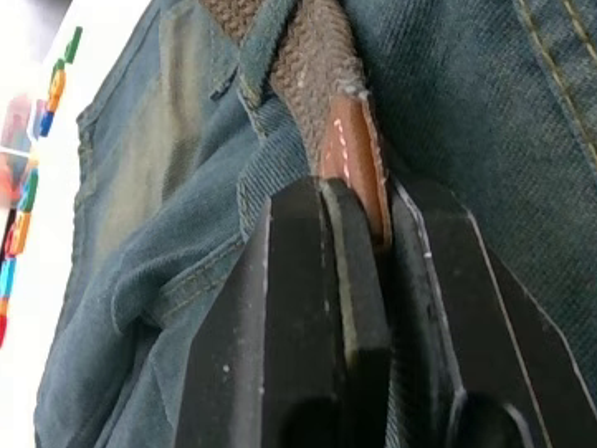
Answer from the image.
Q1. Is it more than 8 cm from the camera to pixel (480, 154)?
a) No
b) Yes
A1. b) Yes

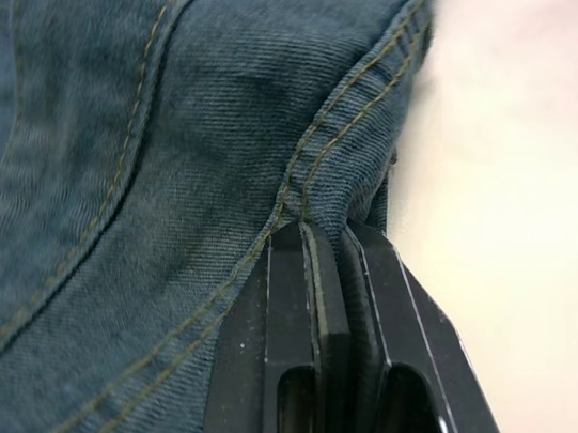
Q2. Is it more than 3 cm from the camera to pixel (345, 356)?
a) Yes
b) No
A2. a) Yes

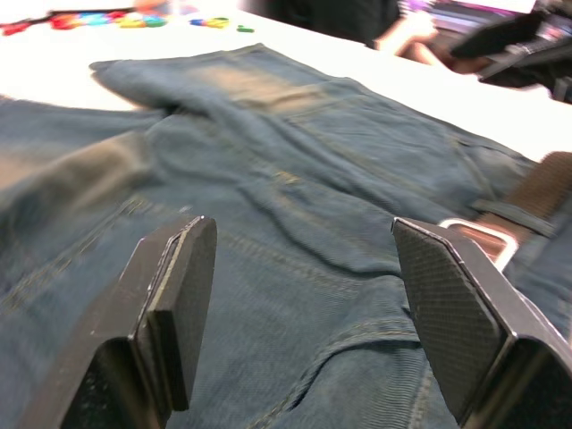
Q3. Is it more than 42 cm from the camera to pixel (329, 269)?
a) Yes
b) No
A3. b) No

